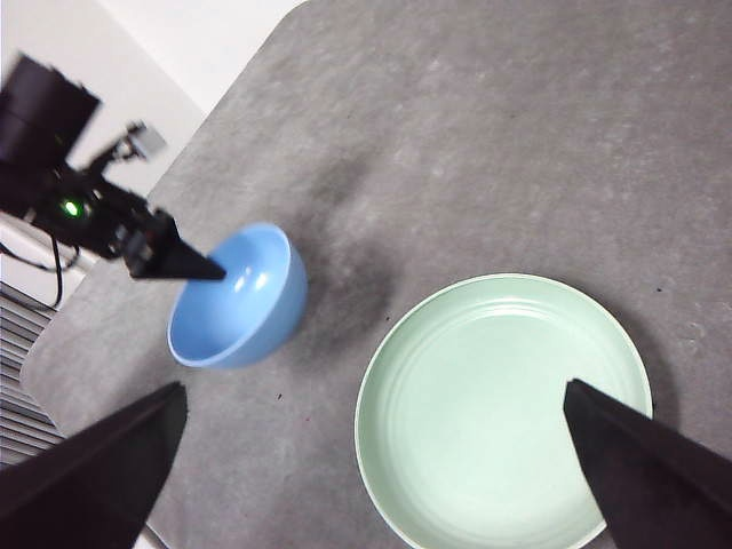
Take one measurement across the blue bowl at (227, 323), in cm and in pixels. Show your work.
True size ≈ 13.2 cm
Edge pixels: (182, 363), (296, 249)
Size in the image = √((296 − 182)² + (363 − 249)²) = 161 px
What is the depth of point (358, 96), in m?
0.68
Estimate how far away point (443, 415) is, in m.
0.37
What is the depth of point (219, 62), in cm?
125.4
